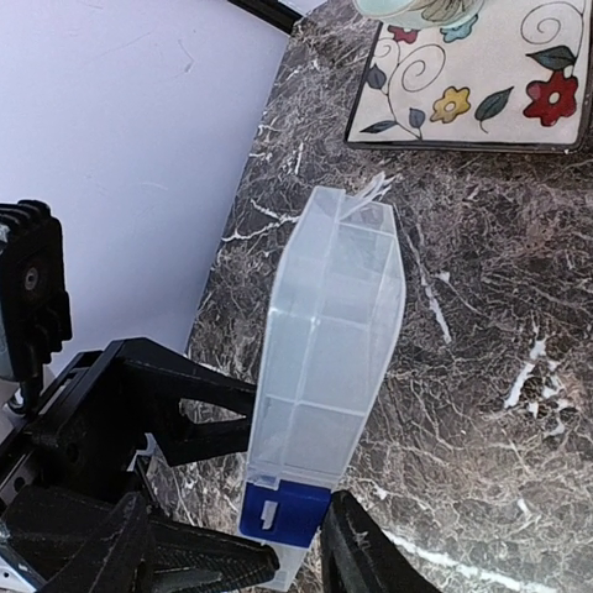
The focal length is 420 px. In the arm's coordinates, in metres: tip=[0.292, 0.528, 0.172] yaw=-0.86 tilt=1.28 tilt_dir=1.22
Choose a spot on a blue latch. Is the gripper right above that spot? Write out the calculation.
Blue latch: at (284, 515)
Going straight down, the gripper lands at: (253, 512)
Offset right in the image ≈ 0.007 m
Offset up in the image ≈ -0.001 m
Image right, in the arm's axes = (cos(yaw), sin(yaw)) = (cos(-0.86), sin(-0.86)) = (0.652, -0.758)
Image up, in the arm's axes = (-sin(yaw), cos(yaw)) = (0.758, 0.652)
Move = offset right · image right + offset up · image up = 0.007 · (0.652, -0.758) + (-0.001) · (0.758, 0.652) = (0.004, -0.006) m
Target = tip + move = (0.292, 0.528) + (0.004, -0.006) = (0.296, 0.522) m
Distance to move = √(0.004² + (-0.006)²) = 0.007 m
Lined up (within 0.02 m)? 0.007 < 0.02, so yes
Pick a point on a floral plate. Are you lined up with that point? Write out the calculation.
Floral plate: at (500, 80)
Going straight down, the gripper lands at: (253, 512)
Offset right in the image ≈ 0.088 m
Offset up in the image ≈ 0.222 m
Image right, in the arm's axes = (cos(yaw), sin(yaw)) = (cos(-0.86), sin(-0.86)) = (0.652, -0.758)
Image up, in the arm's axes = (-sin(yaw), cos(yaw)) = (0.758, 0.652)
Move = offset right · image right + offset up · image up = 0.088 · (0.652, -0.758) + 0.222 · (0.758, 0.652) = (0.226, 0.078) m
Target = tip + move = (0.292, 0.528) + (0.226, 0.078) = (0.518, 0.606) m
Distance to move = √(0.226² + 0.078²) = 0.239 m
Lined up (within 0.02 m)? 0.239 ≥ 0.02, so no
